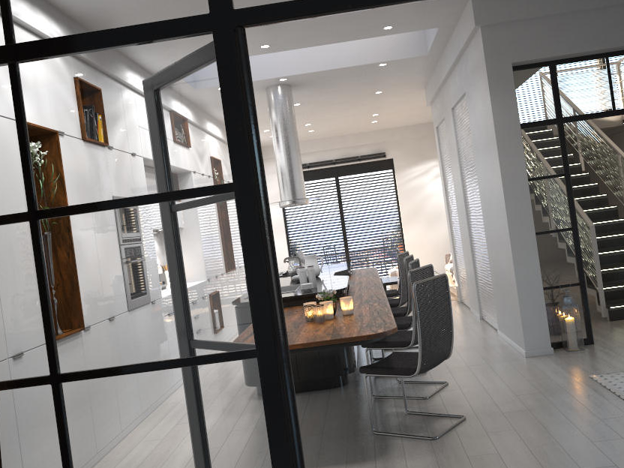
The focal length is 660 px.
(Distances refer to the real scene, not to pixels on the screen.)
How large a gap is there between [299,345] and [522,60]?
3.69 metres

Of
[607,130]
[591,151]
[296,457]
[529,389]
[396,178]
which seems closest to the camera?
[296,457]

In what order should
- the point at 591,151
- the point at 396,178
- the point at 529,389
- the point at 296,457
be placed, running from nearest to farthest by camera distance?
the point at 296,457, the point at 529,389, the point at 591,151, the point at 396,178

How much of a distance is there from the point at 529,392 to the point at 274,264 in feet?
11.8

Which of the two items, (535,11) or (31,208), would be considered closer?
(31,208)

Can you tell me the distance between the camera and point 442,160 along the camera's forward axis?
33.1ft

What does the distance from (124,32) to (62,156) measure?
0.43 m

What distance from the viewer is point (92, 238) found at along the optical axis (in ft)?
6.83

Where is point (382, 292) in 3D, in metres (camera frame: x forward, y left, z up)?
(5.95, -0.63, -0.52)

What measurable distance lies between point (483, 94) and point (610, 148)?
11.3 ft

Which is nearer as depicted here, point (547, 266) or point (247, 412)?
point (247, 412)

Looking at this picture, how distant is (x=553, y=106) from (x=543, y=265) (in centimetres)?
151

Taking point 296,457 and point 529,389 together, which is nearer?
point 296,457

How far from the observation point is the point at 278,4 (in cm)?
201

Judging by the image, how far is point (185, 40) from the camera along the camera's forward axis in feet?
6.71

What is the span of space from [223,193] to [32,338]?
754 millimetres

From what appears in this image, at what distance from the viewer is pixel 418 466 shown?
3.86 m

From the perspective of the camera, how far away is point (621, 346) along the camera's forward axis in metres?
5.98

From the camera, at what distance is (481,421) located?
14.8 ft

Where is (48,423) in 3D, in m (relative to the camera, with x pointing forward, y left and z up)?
(2.10, 0.82, -0.59)

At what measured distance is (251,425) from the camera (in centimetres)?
206

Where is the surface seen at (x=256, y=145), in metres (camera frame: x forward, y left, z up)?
(2.02, 0.17, 0.27)

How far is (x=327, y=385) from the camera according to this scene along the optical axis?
5.96 m
